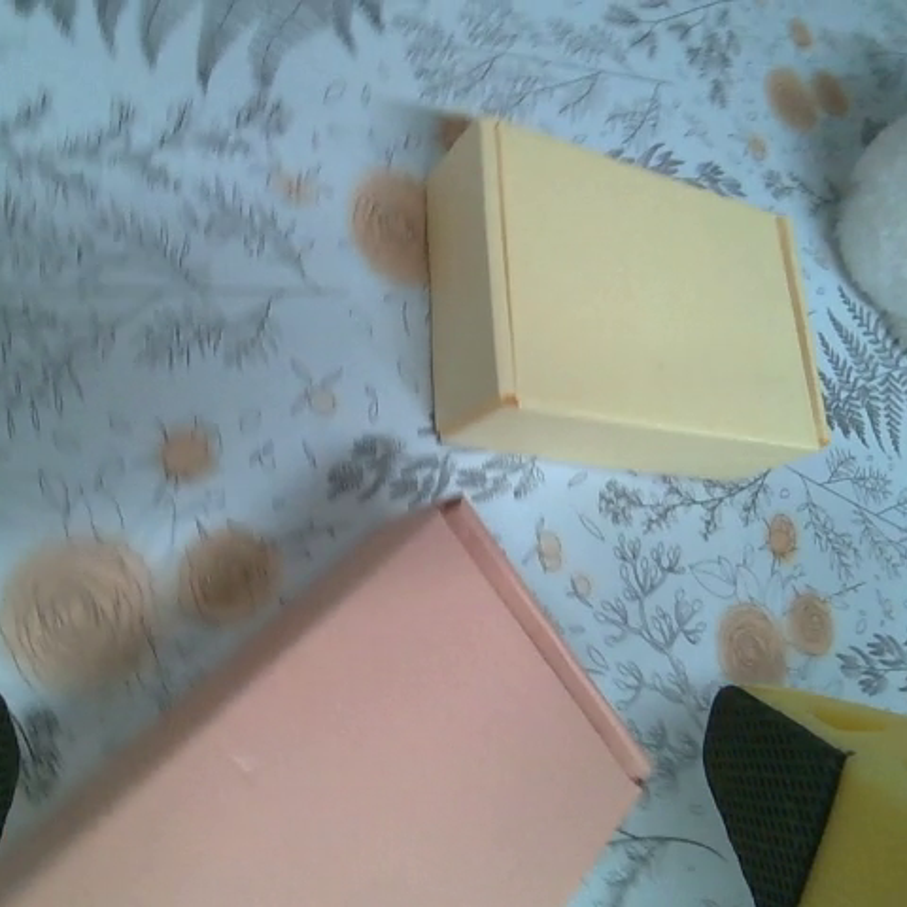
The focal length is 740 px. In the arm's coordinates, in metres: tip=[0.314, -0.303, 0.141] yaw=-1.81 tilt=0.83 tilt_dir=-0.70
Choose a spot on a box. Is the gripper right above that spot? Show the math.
Box: at (618, 307)
Going straight down, the gripper lands at: (176, 693)
Error right in the picture ≈ 0.139 m
Error up in the picture ≈ 0.122 m
Picture right, in the arm's axes = (cos(yaw), sin(yaw)) = (cos(-1.81), sin(-1.81)) = (-0.237, -0.972)
Picture up, in the arm's axes = (-sin(yaw), cos(yaw)) = (0.972, -0.237)
Move = error right * picture right + error up * picture up = 0.139 * (-0.237, -0.972) + 0.122 * (0.972, -0.237) = (0.086, -0.164) m
New position = tip + move = (0.314, -0.303) + (0.086, -0.164) = (0.400, -0.467) m
Distance to move = sqrt(0.086^2 + (-0.164)^2) = 0.185 m
Lined up (within 0.02 m)? 0.185 >= 0.02, so no
